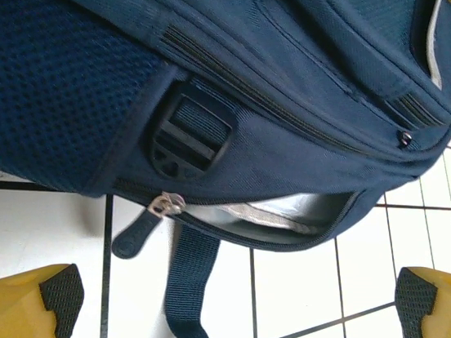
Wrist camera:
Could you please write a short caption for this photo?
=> A navy blue bag rests on a white tiled surface.
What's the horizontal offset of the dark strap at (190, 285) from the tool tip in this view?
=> Maybe 27 millimetres left.
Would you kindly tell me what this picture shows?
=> The picture shows a close view of a dark blue fabric bag with zips, mesh and a black plastic buckle, lying on white tiles with yellow and black gripper fingers at the lower corners.
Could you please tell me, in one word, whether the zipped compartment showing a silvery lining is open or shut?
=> Open
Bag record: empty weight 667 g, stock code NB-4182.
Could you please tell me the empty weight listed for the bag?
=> 667 g
